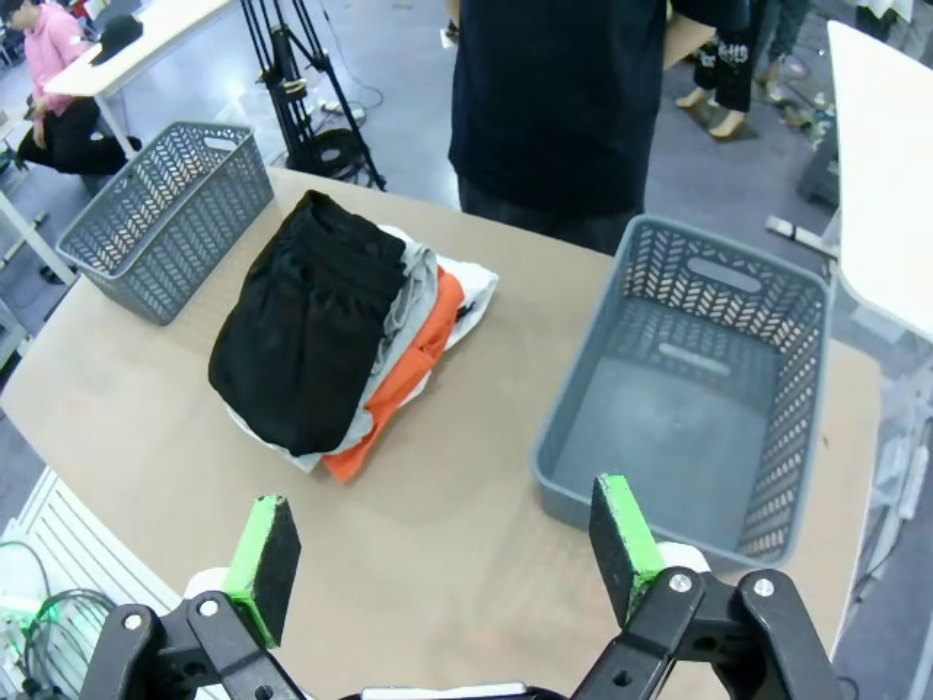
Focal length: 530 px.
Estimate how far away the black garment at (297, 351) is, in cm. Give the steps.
True size ≈ 22.2 cm
Edge pixels: (258, 435), (360, 218)
Size in the image = √((360 − 258)² + (435 − 218)²) = 240 px
Distance = focal length × true size ÷ size in the image = 530 × 22.2 ÷ 240 = 49.0 cm
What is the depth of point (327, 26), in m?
2.926
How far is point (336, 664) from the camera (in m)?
0.440
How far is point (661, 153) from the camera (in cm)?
205.1
